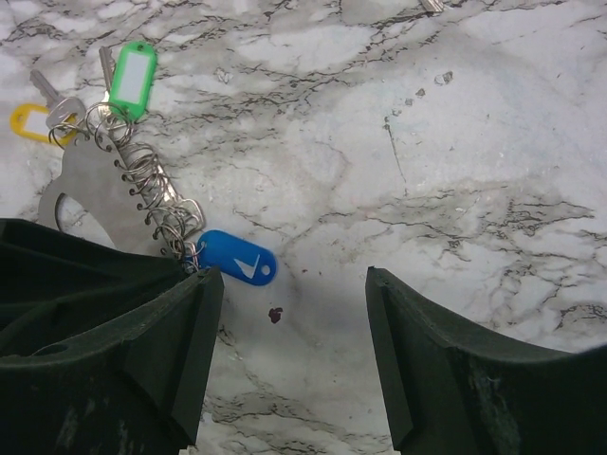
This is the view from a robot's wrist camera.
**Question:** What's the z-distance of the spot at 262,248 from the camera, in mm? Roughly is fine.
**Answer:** 210

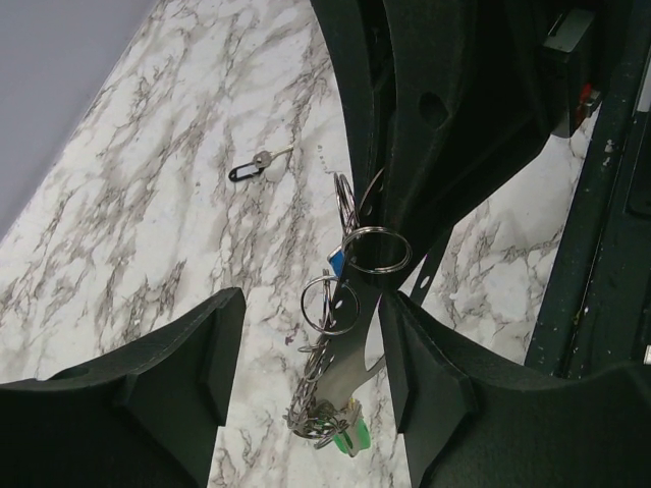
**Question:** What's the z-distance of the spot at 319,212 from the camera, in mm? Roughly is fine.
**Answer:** 448

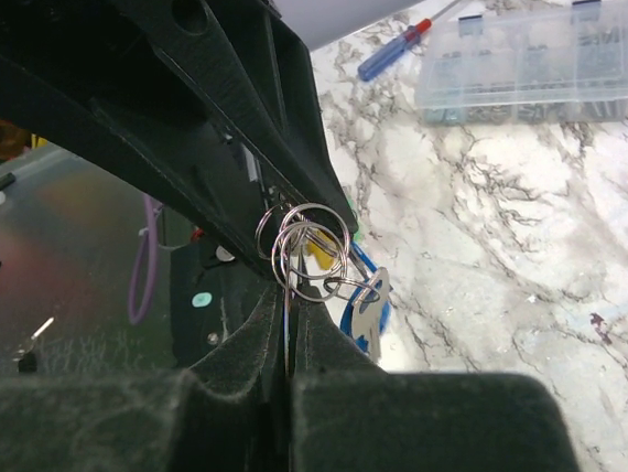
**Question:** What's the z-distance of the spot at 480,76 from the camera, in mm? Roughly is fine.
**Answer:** 459

